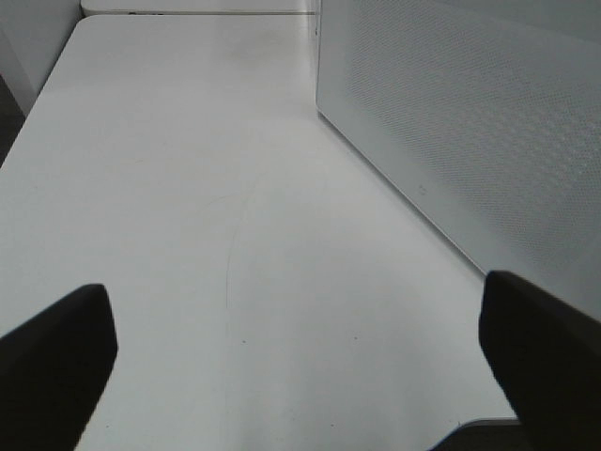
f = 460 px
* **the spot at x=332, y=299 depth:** 41 centimetres.
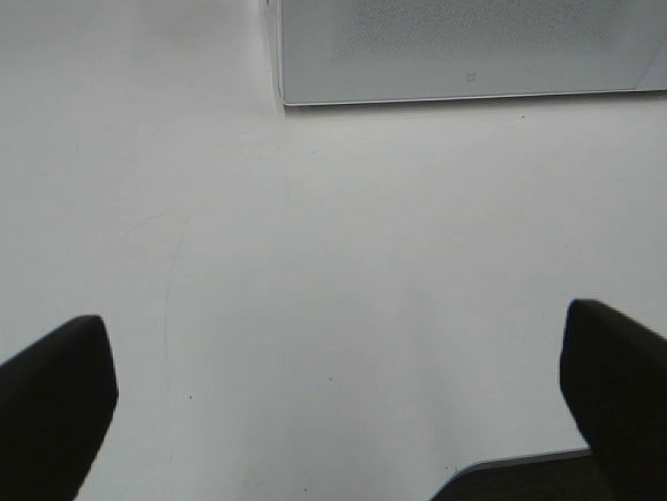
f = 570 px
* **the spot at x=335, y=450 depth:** 36 centimetres.
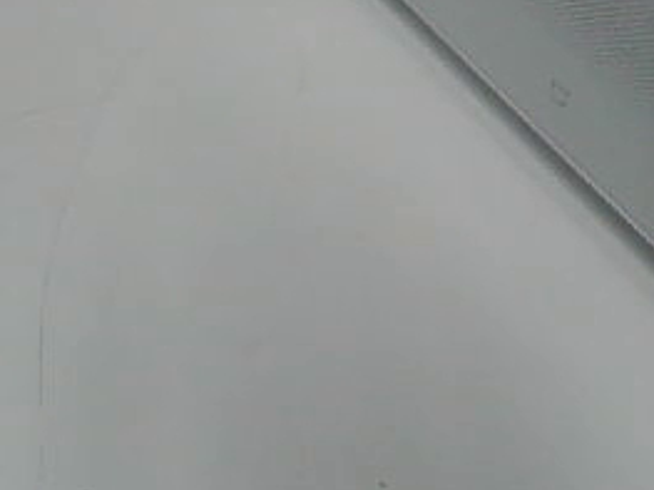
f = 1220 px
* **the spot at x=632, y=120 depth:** 42 centimetres.
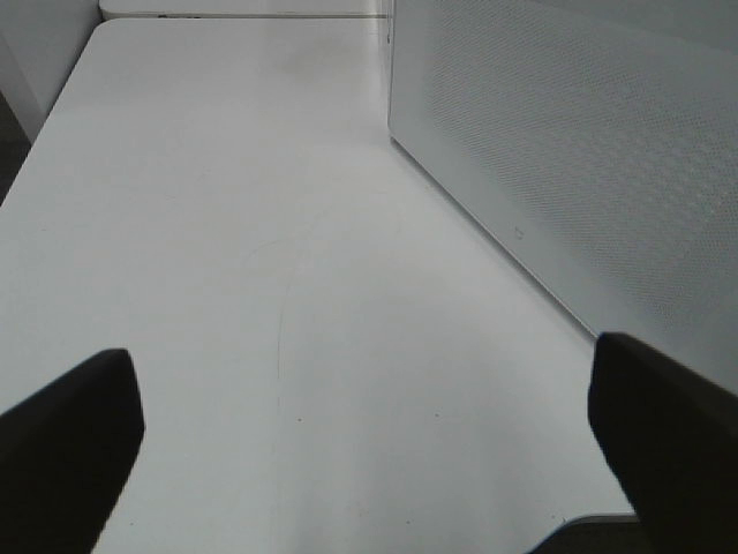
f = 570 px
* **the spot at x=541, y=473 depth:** 36 centimetres.
